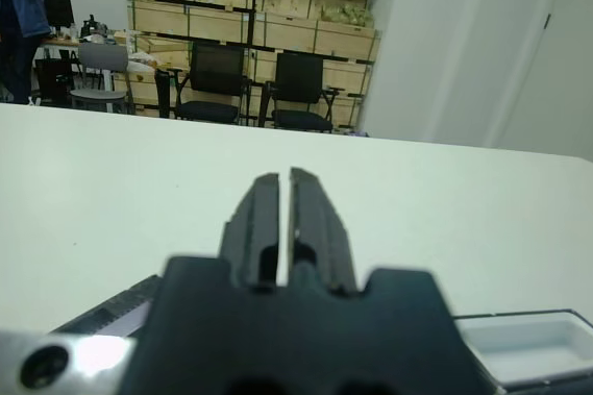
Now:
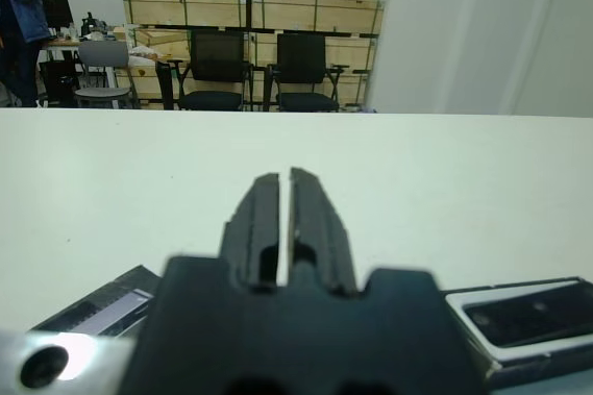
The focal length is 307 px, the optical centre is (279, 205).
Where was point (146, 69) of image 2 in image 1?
[144, 75]
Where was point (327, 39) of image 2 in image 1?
[325, 61]
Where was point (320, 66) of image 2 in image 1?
[316, 87]
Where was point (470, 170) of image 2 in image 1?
[464, 199]
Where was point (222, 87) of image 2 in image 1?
[219, 99]
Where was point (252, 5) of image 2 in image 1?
[255, 23]
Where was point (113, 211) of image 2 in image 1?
[116, 216]
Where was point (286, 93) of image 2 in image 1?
[282, 110]
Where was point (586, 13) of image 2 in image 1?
[571, 56]
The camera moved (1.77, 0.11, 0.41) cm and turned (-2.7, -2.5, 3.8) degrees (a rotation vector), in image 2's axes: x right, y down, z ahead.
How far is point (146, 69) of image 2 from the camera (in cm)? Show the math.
Same point in image 1: (144, 75)
Lens distortion: small
Without the rotation = (144, 75) rotated by (2.7, 2.5, -3.8) degrees = (148, 69)
Shift in x = 148 - 146 = 2 px, too small to triangulate
Depth: about 226.8 cm
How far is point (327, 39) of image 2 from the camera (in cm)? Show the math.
Same point in image 1: (325, 61)
Lens distortion: small
Without the rotation = (325, 61) rotated by (2.7, 2.5, -3.8) degrees = (330, 39)
Shift in x = 330 - 327 = 3 px, too small to triangulate
Depth: about 233.4 cm
